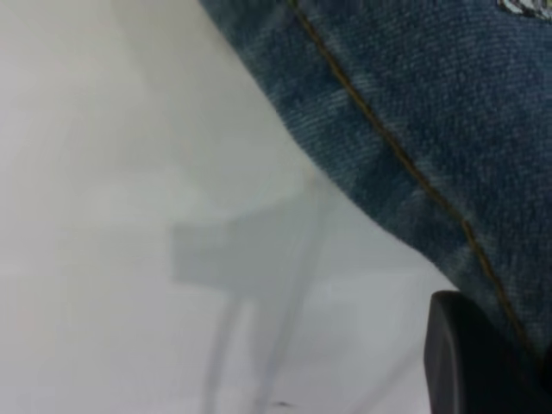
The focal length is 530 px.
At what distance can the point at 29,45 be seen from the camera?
0.535 ft

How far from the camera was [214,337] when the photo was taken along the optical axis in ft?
0.67

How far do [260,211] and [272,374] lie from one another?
0.228ft

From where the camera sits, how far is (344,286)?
0.20m

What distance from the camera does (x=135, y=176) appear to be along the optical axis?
179 millimetres

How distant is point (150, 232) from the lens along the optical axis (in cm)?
18.7

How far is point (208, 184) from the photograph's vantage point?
0.592 ft

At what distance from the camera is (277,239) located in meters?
0.19

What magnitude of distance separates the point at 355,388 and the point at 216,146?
0.11m

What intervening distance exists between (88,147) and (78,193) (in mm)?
17

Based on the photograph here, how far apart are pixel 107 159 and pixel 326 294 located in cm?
9.1

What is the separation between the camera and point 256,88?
168mm

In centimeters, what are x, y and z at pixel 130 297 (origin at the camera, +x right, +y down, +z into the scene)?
(-5.6, 3.2, 19.7)

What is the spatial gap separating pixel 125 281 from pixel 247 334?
50 mm

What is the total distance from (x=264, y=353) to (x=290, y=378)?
1.6cm

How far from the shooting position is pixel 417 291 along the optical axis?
0.20 metres

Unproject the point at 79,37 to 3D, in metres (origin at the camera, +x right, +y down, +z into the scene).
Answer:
(-0.061, -0.053, 0.162)

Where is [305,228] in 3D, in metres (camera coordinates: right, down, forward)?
(0.008, 0.005, 0.187)
